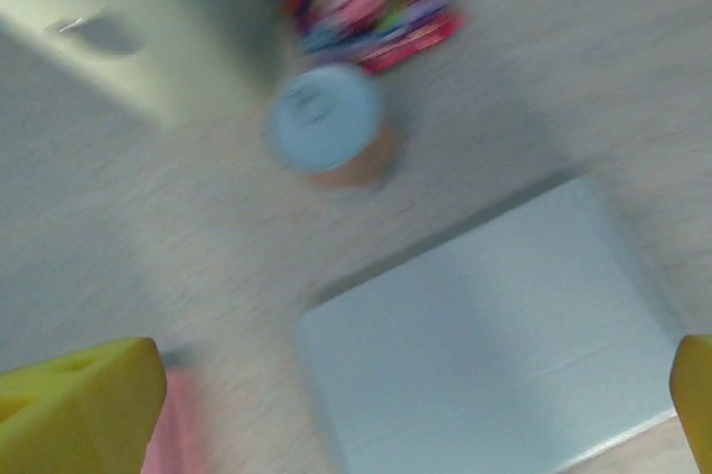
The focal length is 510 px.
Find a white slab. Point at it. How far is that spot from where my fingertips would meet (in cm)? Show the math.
Where the fingertips would meet: pixel (415, 364), depth ~ 9.3 cm
White slab: pixel (508, 353), depth ~ 27.5 cm
Ahead = object depth - fingertip depth = 27.5 - 9.3 = 18.2 cm
Right of the fingertips ~ 5.3 cm
Down from the fingertips ~ 6.1 cm
Straight-line distance = sqrt(ahead**2 + right**2 + down**2) = sqrt(18.2**2 + 5.3**2 + 6.1**2) = 19.9 cm
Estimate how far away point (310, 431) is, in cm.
31.4
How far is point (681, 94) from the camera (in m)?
0.340
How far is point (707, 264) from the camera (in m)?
0.297
